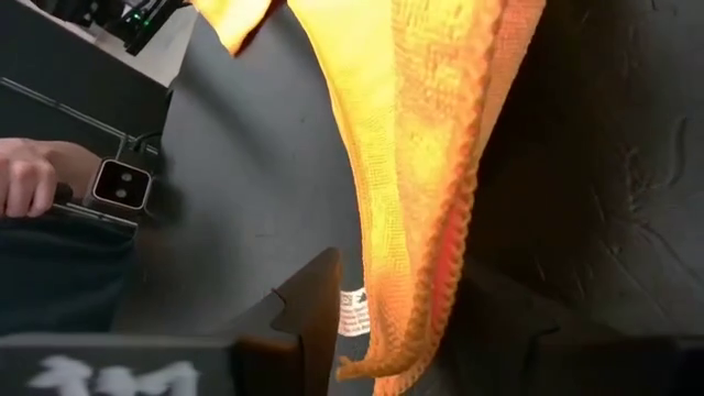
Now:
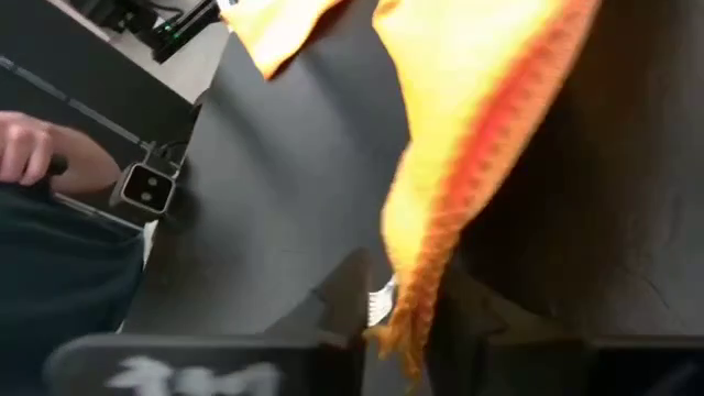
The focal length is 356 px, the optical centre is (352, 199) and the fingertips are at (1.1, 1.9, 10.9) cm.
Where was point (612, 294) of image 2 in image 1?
[608, 246]
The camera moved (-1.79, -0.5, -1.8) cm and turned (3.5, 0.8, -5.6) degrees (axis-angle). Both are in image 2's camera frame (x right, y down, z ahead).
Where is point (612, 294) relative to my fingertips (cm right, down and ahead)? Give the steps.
Match in image 1: (608, 246)
Lens distortion: small
Without the rotation = (608, 246) rotated by (-3.5, -0.8, 5.6) degrees = (597, 292)
Disparity in x = 597 - 612 = -15 px
Pixels from centre = 597 - 352 = 245 px
Depth = (focal length * move right - pixels from centre * move ahead) / disparity = (356 * (-1.79) - 245 * (-1.8)) / (-15) = (-637.24 - (-441)) / (-15) = -196.24 / (-15) = 13.1 cm
Right of the camera = (x - centre x) * depth / focal length = (612 - 352) * 13.1 / 356 = 9.6 cm
Down from the camera = (y - centre y) * depth / focal length = (294 - 199) * 13.1 / 356 = 3.5 cm
Offset = (right, down, depth) - fingertips = (9.6, 3.5, 13.1) - (1.1, 1.9, 10.9) = (8.5, 1.6, 2.2) cm
Would the fingertips close on that exact spot? no
